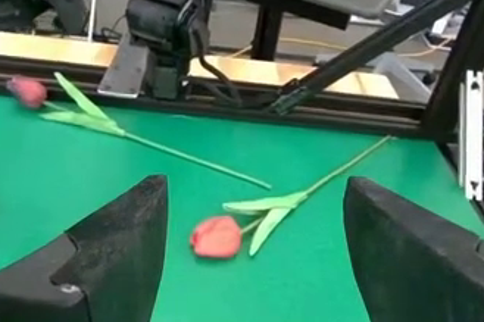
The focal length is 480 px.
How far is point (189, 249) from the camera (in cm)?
43.5
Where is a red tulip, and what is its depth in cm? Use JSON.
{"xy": [25, 87], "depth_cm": 57.1}
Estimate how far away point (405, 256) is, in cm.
7.8
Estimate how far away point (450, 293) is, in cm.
6.6
